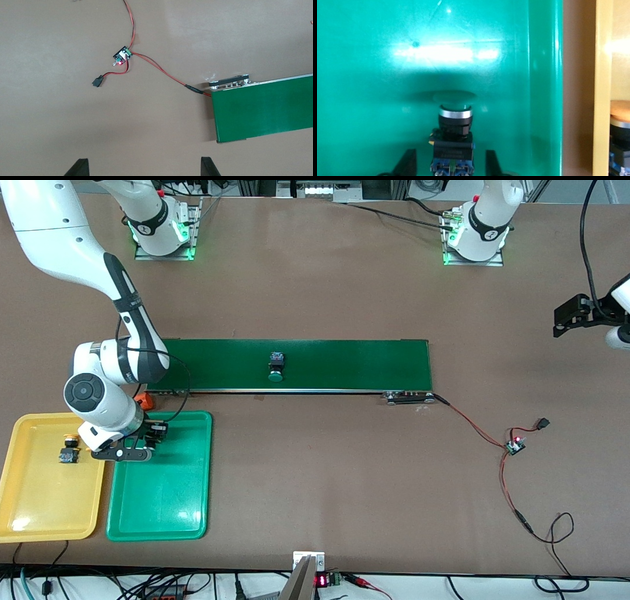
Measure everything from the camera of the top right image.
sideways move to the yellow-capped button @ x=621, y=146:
Right: 15.6 centimetres.
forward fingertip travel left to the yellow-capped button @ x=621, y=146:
2.0 centimetres.
